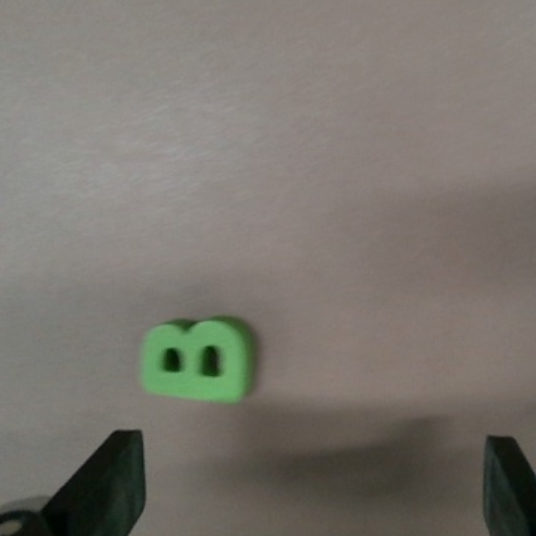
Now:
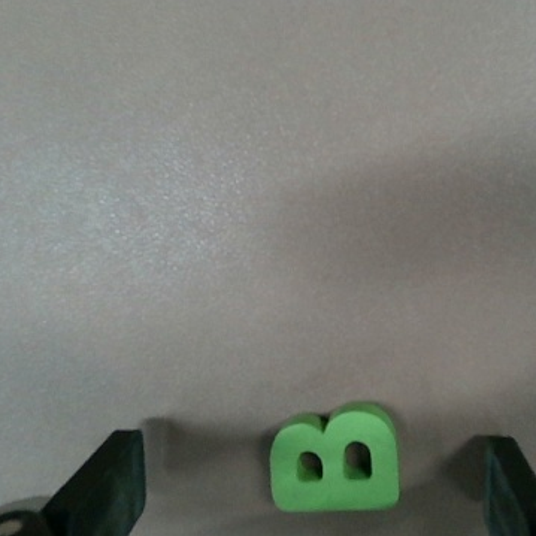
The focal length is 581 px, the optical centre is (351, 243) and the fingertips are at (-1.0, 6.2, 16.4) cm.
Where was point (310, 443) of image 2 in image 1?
[175, 341]
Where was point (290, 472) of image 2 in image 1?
[156, 362]
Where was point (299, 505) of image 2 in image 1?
[161, 389]
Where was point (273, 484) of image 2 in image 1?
[142, 370]
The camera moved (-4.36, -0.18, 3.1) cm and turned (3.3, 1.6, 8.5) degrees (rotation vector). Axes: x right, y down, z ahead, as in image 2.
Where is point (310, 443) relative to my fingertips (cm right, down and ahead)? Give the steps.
Same point in image 1: (175, 341)
Lens distortion: small
With the camera's turn undone = (175, 341) rotated by (-3.3, -1.6, -8.5) degrees = (174, 404)
Disparity in x = 174 - 310 = -136 px
Pixels from centre = 174 - 351 = -177 px
Depth = (focal length × move right - pixels from centre × move ahead) / disparity = (581 × (-4.36) - (-177) × 3.1) / (-136) = (-2533.16 - (-548.7)) / (-136) = -1984.46 / (-136) = 14.6 cm
Right of the camera = (x - centre x) × depth / focal length = (310 - 351) × 14.6 / 581 = -1.0 cm
Down from the camera = (y - centre y) × depth / focal length = (443 - 243) × 14.6 / 581 = 5.0 cm
Offset = (right, down, depth) - fingertips = (-1.0, 5.0, 14.6) - (-1.0, 6.2, 16.4) = (0.0, -1.2, -1.8) cm
Would closing now pinch that exact spot? maybe
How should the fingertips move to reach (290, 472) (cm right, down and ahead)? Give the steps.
Same point in image 1: (156, 362)
Lens distortion: small
With the camera's turn undone = (156, 362) rotated by (-3.3, -1.6, -8.5) degrees = (158, 428)
Disparity in x = 158 - 290 = -132 px
Pixels from centre = 158 - 351 = -193 px
Depth = (focal length × move right - pixels from centre × move ahead) / disparity = (581 × (-4.36) - (-193) × 3.1) / (-132) = (-2533.16 - (-598.3)) / (-132) = -1934.86 / (-132) = 14.7 cm
Right of the camera = (x - centre x) × depth / focal length = (290 - 351) × 14.7 / 581 = -1.5 cm
Down from the camera = (y - centre y) × depth / focal length = (472 - 243) × 14.7 / 581 = 5.8 cm
Offset = (right, down, depth) - fingertips = (-1.5, 5.8, 14.7) - (-1.0, 6.2, 16.4) = (-0.5, -0.4, -1.7) cm
Would closing now pinch that exact spot? yes
